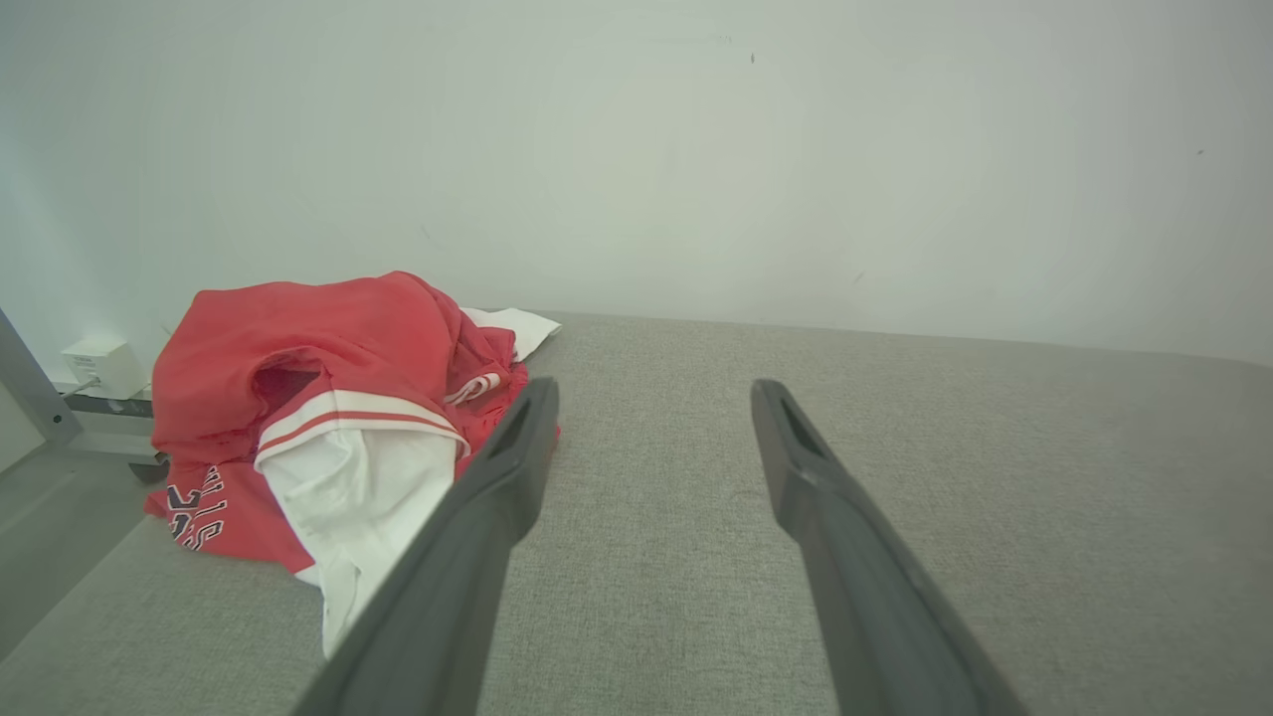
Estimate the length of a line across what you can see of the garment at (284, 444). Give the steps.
Real size ≈ 21.0 cm
Edge pixels: (207, 551), (409, 274)
Size in pixels = √((409 - 207)² + (551 - 274)²) = 343 px
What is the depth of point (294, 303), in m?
0.30
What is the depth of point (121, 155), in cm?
59.8
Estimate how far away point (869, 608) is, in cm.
6.1
